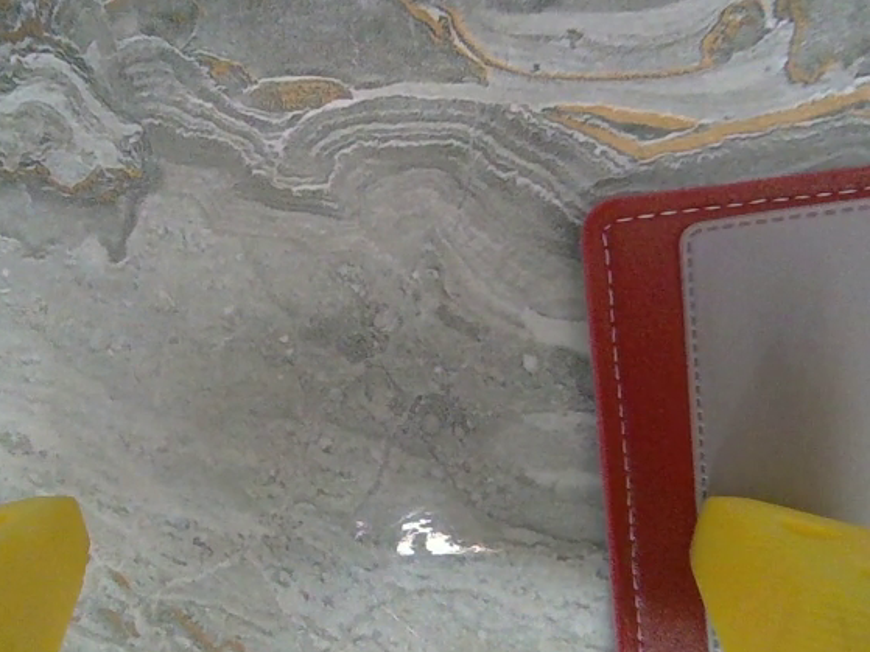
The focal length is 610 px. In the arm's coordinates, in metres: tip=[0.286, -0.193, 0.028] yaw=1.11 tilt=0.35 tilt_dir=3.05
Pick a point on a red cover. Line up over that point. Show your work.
Red cover: at (632, 232)
Spot straight below the gripper: (398, 495)
Gap right in the picture ≈ 0.037 m
Gap up in the picture ≈ 0.045 m
Picture right, in the arm's axes = (cos(yaw), sin(yaw)) = (cos(1.11), sin(1.11)) = (0.445, 0.896)
Picture up, in the arm's axes = (-sin(yaw), cos(yaw)) = (-0.896, 0.445)
Move = gap right × picture right + gap up × picture up = 0.037 × (0.445, 0.896) + 0.045 × (-0.896, 0.445) = (-0.024, 0.053) m
Target = tip + move = (0.286, -0.193) + (-0.024, 0.053) = (0.262, -0.140) m
Distance to move = √((-0.024)² + 0.053²) = 0.058 m
Already lined up (within 0.02 m)? 0.058 ≥ 0.02, so no
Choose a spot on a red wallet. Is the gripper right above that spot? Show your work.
Red wallet: at (743, 255)
Spot straight below the gripper: (398, 495)
Gap right in the picture ≈ 0.053 m
Gap up in the picture ≈ 0.042 m
Picture right, in the arm's axes = (cos(yaw), sin(yaw)) = (cos(1.11), sin(1.11)) = (0.445, 0.896)
Picture up, in the arm's axes = (-sin(yaw), cos(yaw)) = (-0.896, 0.445)
Move = gap right × picture right + gap up × picture up = 0.053 × (0.445, 0.896) + 0.042 × (-0.896, 0.445) = (-0.014, 0.066) m
Target = tip + move = (0.286, -0.193) + (-0.014, 0.066) = (0.272, -0.127) m
Distance to move = √((-0.014)² + 0.066²) = 0.067 m
Lined up (within 0.02 m)? 0.067 ≥ 0.02, so no
